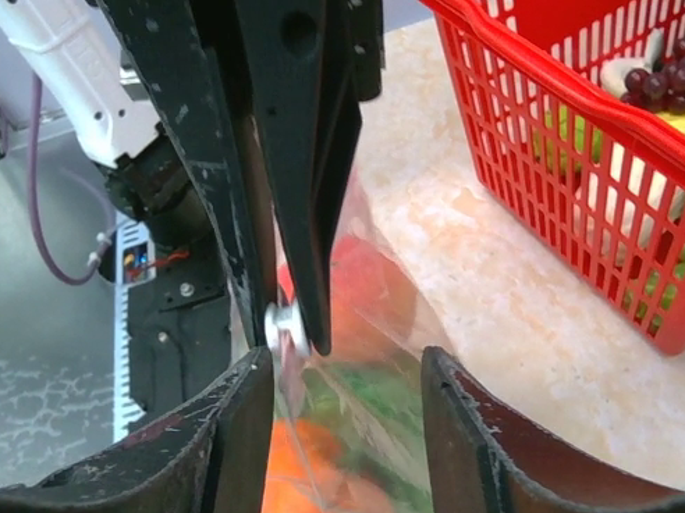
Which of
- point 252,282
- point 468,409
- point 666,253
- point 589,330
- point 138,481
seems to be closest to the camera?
point 138,481

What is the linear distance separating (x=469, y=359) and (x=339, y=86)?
38.6cm

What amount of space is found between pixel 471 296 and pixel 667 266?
0.634 ft

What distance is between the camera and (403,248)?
595 mm

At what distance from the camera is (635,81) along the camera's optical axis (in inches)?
20.05

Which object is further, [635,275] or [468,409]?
[635,275]

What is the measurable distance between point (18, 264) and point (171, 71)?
2.190 feet

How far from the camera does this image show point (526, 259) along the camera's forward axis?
554 millimetres

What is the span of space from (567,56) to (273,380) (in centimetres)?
55.4

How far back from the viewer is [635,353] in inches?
18.76

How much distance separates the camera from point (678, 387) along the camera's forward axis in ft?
1.485

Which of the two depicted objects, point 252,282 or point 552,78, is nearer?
point 252,282

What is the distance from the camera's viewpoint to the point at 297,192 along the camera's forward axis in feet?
0.457

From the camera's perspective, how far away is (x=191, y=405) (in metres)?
0.104

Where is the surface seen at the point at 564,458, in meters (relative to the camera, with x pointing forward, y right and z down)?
(0.082, 0.031, 0.028)

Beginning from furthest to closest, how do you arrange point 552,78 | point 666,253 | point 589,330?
point 589,330 > point 666,253 > point 552,78

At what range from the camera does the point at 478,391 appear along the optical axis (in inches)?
4.47

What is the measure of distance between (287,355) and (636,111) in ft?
0.814

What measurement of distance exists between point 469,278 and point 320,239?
41.9cm

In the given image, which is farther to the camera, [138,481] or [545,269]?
[545,269]

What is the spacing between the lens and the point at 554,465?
3.12 inches

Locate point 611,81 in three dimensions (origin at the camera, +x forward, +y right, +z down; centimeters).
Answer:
(57.0, 25.8, -16.8)

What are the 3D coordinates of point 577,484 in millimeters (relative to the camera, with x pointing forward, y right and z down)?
(71, 29, 28)
